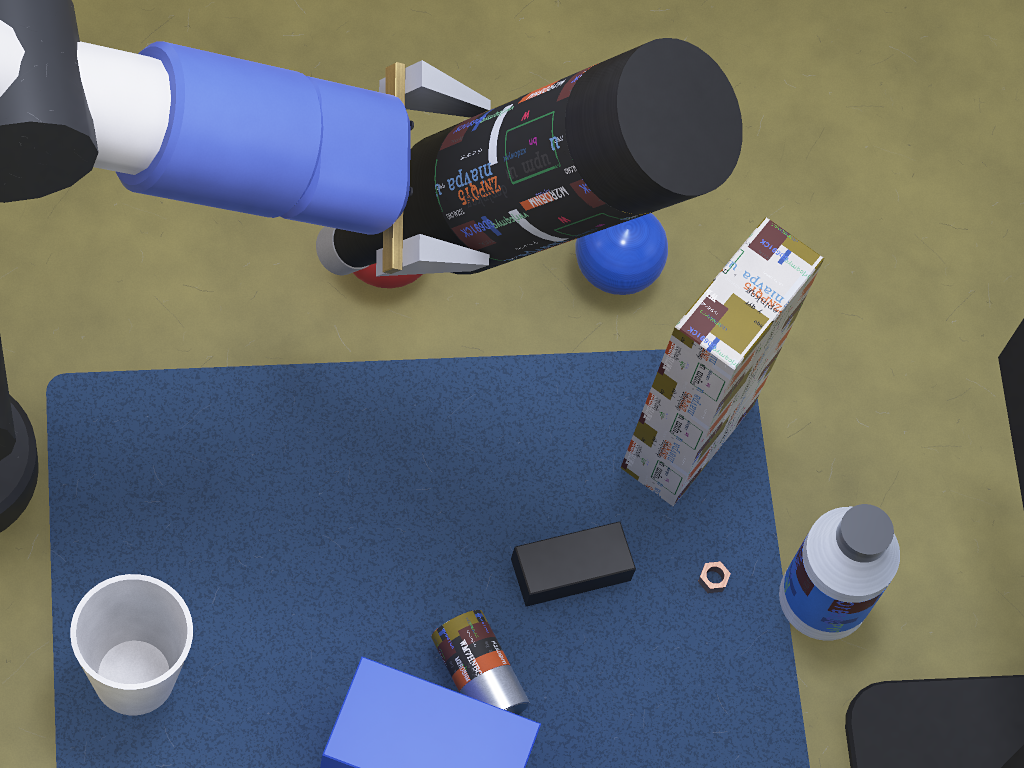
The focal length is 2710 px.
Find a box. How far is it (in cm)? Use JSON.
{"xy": [573, 563], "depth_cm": 157.4}
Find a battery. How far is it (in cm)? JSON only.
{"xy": [479, 662], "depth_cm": 153.1}
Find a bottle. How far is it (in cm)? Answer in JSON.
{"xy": [840, 572], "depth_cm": 151.8}
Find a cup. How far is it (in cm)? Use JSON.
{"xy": [132, 641], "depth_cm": 154.4}
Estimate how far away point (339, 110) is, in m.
1.312
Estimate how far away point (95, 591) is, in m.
1.475
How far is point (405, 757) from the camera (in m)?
1.466
